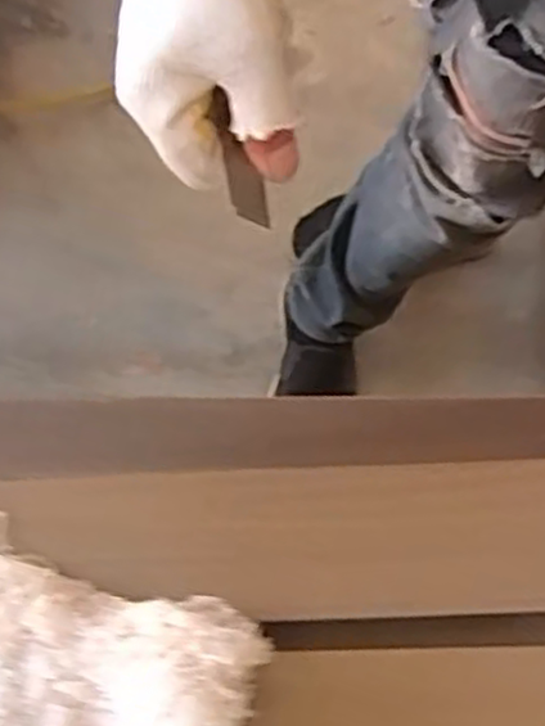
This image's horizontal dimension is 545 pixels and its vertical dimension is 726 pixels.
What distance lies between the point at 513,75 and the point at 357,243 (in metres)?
0.299

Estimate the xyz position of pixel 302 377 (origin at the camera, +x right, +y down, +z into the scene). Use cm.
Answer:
(3.2, 2.0, 99.7)

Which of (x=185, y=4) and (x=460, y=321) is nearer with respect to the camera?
(x=185, y=4)

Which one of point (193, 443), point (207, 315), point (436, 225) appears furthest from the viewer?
point (207, 315)

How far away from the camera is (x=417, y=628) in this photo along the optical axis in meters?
0.346

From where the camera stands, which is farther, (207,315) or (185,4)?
(207,315)

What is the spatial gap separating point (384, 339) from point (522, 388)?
178 mm

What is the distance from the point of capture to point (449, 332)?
1147 millimetres

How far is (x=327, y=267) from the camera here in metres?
0.975

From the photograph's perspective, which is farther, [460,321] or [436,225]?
[460,321]

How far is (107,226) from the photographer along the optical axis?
115.5cm

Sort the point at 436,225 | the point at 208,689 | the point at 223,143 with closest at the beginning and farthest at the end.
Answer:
1. the point at 208,689
2. the point at 223,143
3. the point at 436,225

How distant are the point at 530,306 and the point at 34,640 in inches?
36.81

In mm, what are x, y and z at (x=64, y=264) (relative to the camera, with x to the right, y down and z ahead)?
(-265, -122, 1125)

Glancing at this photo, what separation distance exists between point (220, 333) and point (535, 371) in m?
0.384

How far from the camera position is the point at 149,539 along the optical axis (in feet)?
1.120

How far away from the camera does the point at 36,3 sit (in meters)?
1.261

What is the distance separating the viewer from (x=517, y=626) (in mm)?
348

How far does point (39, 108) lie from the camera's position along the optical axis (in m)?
1.193

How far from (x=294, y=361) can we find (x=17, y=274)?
0.377 metres

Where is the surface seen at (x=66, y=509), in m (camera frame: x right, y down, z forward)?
(-0.083, 0.059, 0.340)

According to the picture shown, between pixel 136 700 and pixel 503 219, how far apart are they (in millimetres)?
562

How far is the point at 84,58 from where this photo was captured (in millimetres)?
1283
